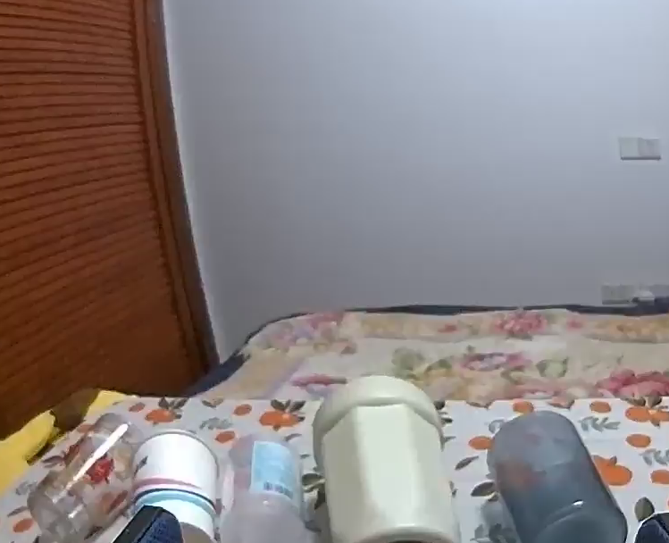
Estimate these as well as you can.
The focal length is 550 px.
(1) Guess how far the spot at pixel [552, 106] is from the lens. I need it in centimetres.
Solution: 199 cm
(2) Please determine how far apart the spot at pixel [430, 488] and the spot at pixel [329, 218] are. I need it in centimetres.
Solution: 210 cm
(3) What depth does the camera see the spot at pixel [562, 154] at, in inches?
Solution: 80 in
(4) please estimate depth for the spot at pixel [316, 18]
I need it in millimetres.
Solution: 2154 mm
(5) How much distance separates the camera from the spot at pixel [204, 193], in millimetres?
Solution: 2482 mm
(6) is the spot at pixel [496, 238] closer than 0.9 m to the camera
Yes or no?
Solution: no
